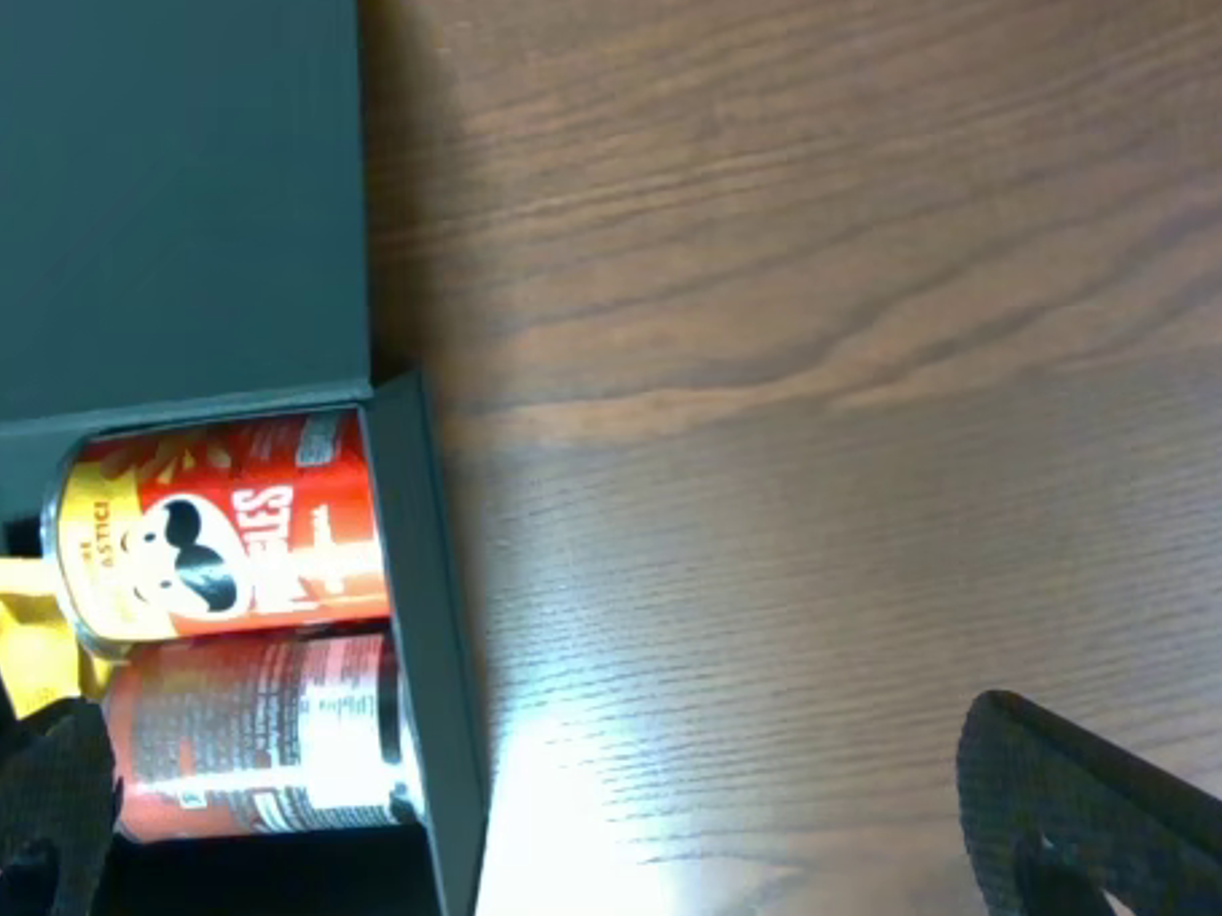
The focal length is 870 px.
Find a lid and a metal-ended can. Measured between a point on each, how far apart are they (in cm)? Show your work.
Lid: pixel (41, 232), depth: about 25.0 cm
Metal-ended can: pixel (210, 530), depth: about 25.0 cm
Gap across the image: about 9.9 cm
Depth gap = 25.0 - 25.0 = 0.0 cm
Distance = sqrt(gap across the image^2 + depth gap^2) = sqrt(9.9^2 + 0.0^2) = 9.9 cm
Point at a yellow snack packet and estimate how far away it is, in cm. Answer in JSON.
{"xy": [49, 672], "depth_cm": 30.2}
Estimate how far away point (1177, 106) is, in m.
0.277
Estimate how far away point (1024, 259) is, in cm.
28.8
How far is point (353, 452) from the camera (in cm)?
25.2
